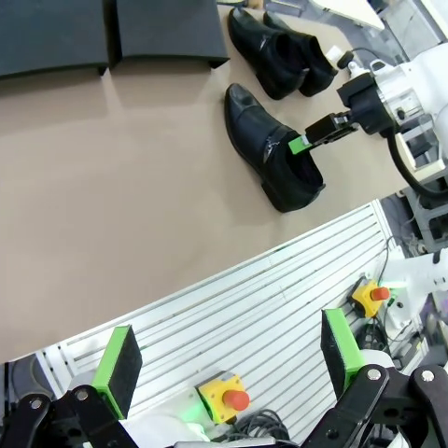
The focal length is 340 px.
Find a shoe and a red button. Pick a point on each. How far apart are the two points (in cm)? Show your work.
Shoe: at (290, 177), depth ≈ 57.4 cm
Red button: at (236, 400), depth ≈ 54.7 cm
Difference across the image ≈ 40.2 cm
Depth difference = 57.4 - 54.7 = 2.7 cm
Distance = √(difference across the image² + depth difference²) = √(40.2² + 2.7²) = 40.3 cm
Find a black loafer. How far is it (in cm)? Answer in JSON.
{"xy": [319, 78], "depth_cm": 70.9}
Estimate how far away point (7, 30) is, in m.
0.366
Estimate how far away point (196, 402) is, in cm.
59.1
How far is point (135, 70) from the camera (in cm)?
55.5
